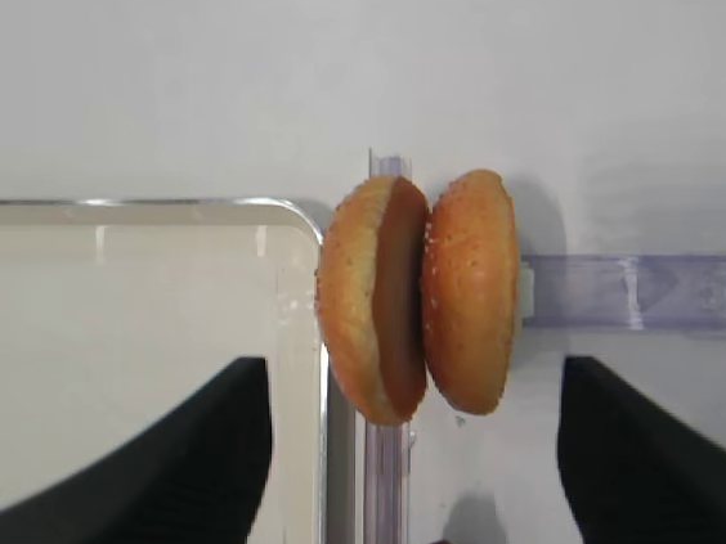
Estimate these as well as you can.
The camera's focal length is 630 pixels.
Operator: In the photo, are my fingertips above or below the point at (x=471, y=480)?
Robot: above
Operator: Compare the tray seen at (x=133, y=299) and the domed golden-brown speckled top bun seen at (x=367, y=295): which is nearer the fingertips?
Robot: domed golden-brown speckled top bun
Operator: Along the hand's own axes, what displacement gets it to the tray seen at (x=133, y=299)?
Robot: left 14.5 cm, down 6.7 cm and forward 19.5 cm
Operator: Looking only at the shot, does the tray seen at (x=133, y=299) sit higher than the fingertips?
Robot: yes
